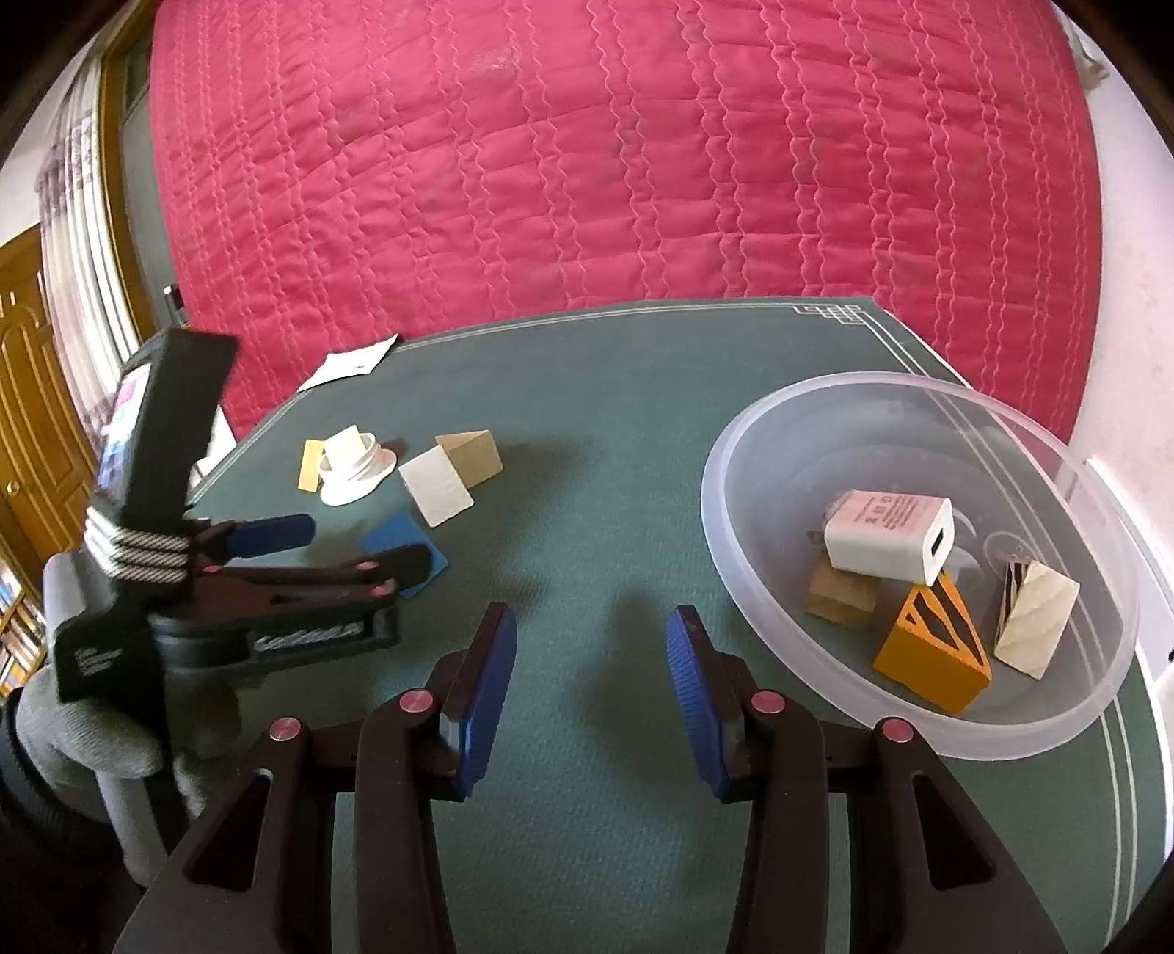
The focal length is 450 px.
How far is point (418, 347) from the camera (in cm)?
54.9
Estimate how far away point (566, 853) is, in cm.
10.9
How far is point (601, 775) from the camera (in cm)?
12.9
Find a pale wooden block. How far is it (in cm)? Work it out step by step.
Position in the image: (470, 452)
Edge pixels: (453, 462), (494, 440)
Apparent size = √((494 − 453)² + (462 − 440)²) = 47 px
Actual size ≈ 2.8 cm
Distance from the camera = focal length × actual size / apparent size = 450 × 2.8 / 47 = 26.8 cm
